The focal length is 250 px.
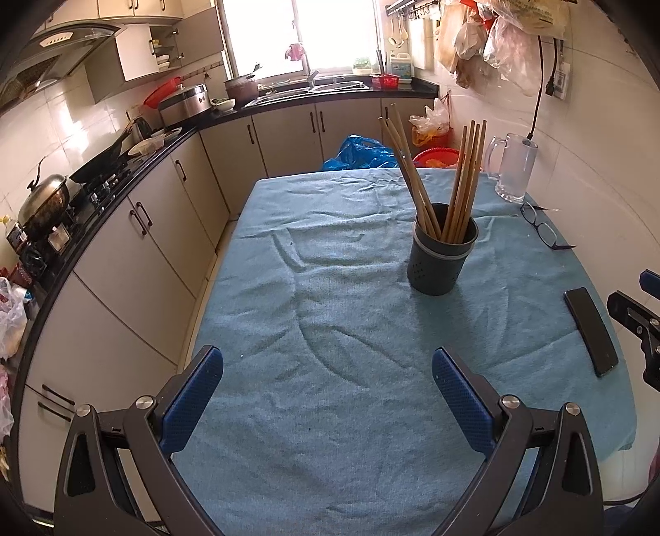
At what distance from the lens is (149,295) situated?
0.855 meters

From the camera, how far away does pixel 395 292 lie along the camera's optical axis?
339mm

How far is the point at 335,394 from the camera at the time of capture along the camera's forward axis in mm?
257

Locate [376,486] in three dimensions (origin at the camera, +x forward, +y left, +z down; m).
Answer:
(0.181, -0.047, 0.207)

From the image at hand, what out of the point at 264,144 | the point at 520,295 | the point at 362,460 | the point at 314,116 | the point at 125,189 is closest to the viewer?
the point at 362,460

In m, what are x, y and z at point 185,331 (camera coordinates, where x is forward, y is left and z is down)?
(1.095, 0.711, 0.279)

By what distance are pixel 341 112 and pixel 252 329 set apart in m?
1.318

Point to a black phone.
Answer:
(590, 331)

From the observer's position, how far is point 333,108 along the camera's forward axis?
1.177m

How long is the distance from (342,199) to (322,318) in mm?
278

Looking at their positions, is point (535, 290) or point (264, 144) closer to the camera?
point (535, 290)

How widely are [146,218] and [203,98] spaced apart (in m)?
0.880

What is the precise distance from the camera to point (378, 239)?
411 mm

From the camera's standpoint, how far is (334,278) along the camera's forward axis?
0.366 meters

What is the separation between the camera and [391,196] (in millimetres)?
494

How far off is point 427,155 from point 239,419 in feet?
3.372

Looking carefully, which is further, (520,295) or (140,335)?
(140,335)

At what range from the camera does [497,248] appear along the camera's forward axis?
372 millimetres
